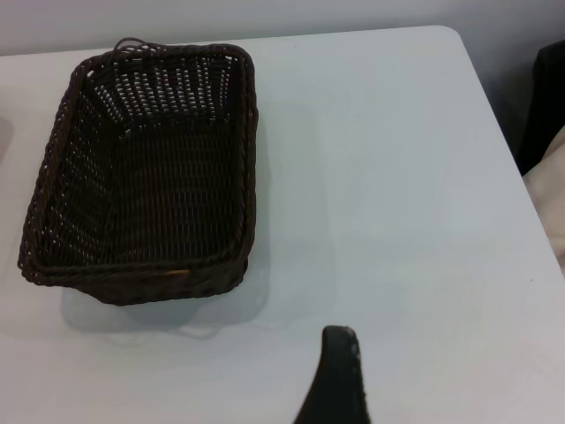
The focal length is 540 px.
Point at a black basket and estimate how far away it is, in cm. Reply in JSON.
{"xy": [146, 177], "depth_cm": 64.6}
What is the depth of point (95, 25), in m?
0.788
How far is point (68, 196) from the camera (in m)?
0.554
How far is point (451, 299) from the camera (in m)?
0.561
